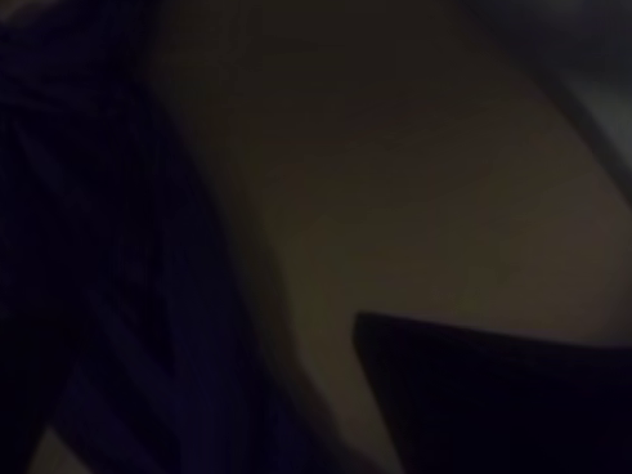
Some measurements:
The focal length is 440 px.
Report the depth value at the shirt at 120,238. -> about 11.9 inches
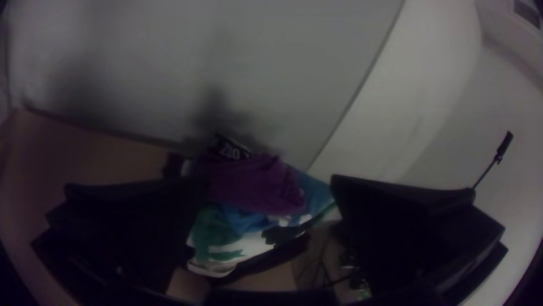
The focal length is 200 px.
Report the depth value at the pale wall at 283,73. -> about 24.2 inches
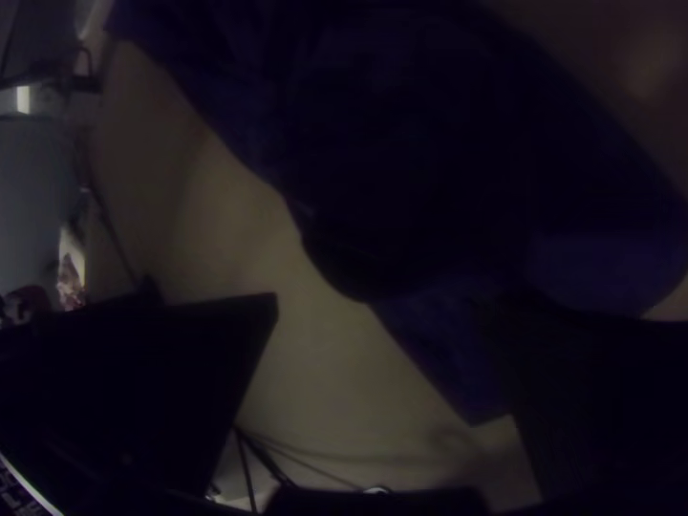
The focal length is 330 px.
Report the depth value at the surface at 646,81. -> about 3.7 inches
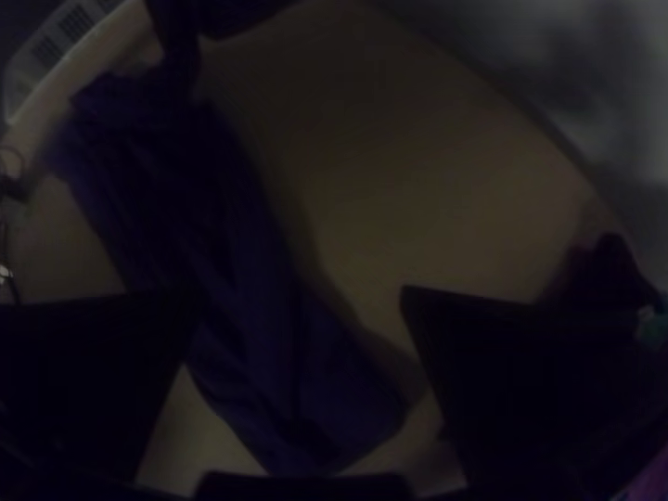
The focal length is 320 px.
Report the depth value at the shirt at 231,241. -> about 12.2 inches
